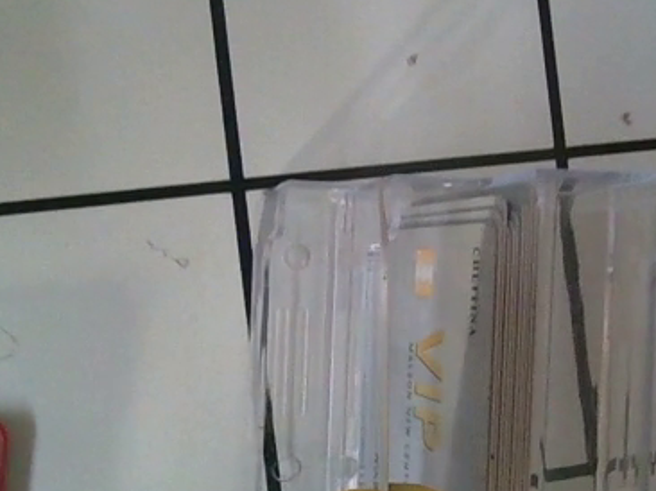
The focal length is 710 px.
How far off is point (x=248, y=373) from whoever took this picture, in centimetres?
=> The depth is 20.5 cm.
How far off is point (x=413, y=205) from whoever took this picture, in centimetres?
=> The depth is 21.2 cm.
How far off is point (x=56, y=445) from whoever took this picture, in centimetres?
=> The depth is 19.9 cm.
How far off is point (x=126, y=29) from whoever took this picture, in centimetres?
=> The depth is 20.5 cm.
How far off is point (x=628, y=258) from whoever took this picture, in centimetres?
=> The depth is 21.7 cm.
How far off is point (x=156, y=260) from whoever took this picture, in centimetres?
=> The depth is 20.4 cm.
